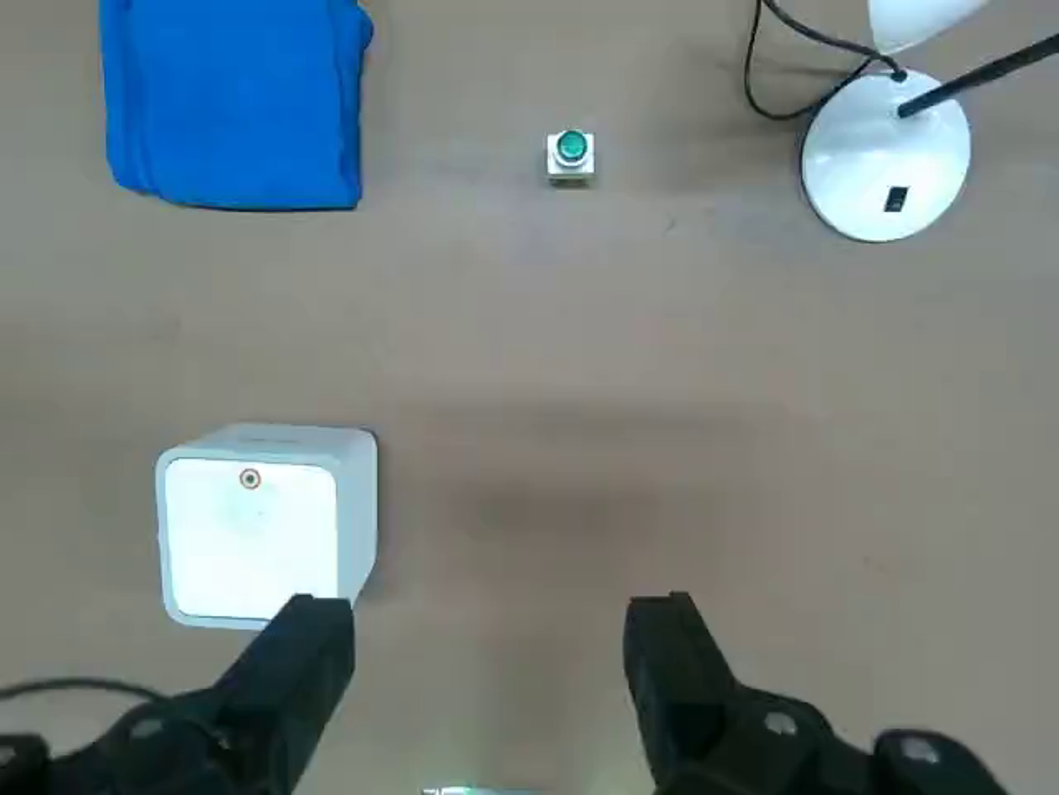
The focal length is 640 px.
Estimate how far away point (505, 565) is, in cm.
62.8
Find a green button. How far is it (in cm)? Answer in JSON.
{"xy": [571, 148], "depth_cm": 47.5}
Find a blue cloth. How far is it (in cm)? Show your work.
Location: (234, 95)
Opposite edges: (106, 105), (358, 105)
Size in pixels = 358 - 106 = 252 px
True size ≈ 20.7 cm
Depth = focal length × true size / size in pixels = 640 × 20.7 / 252 = 52.6 cm
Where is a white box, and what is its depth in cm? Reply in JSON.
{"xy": [267, 505], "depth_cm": 48.8}
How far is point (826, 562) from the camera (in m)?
0.624
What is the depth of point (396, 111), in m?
0.545
